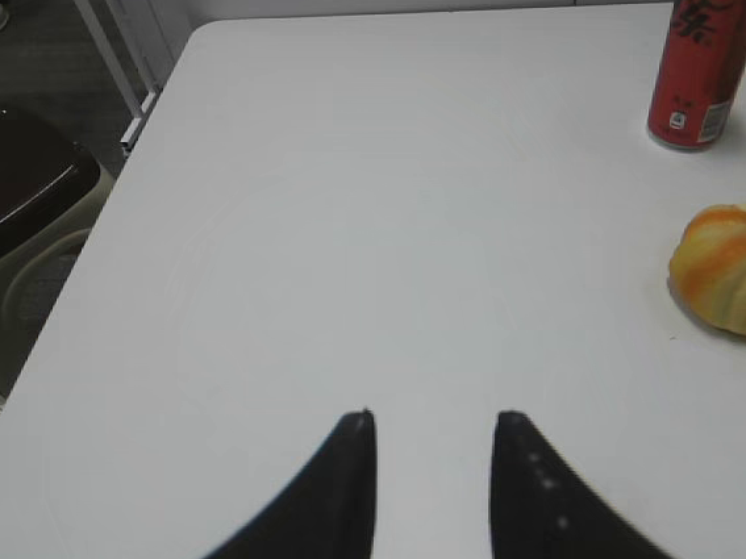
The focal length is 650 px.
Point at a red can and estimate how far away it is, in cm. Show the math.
Position in the image: (700, 66)
Endpoints: (662, 57), (741, 76)
Span in pixels = sqrt((741 - 662)^2 + (76 - 57)^2) = 81 px
Real span ≈ 5.1 cm
Distance = focal length * real span / span in pixels = 650 * 5.1 / 81 = 40.9 cm
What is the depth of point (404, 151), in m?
0.50
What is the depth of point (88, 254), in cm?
46.0
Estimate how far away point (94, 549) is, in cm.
33.4
